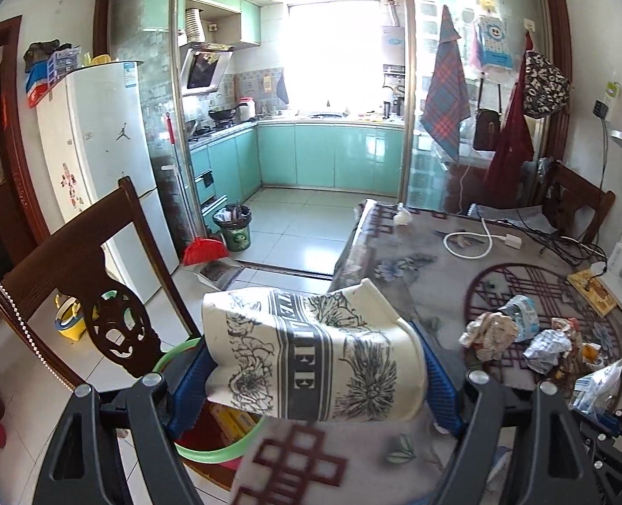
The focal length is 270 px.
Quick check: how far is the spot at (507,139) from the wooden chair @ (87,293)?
1418 millimetres

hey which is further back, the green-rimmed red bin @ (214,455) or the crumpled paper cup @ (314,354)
the green-rimmed red bin

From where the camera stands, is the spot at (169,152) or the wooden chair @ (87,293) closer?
the wooden chair @ (87,293)

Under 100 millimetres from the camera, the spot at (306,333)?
yes

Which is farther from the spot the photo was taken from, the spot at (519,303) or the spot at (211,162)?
the spot at (211,162)

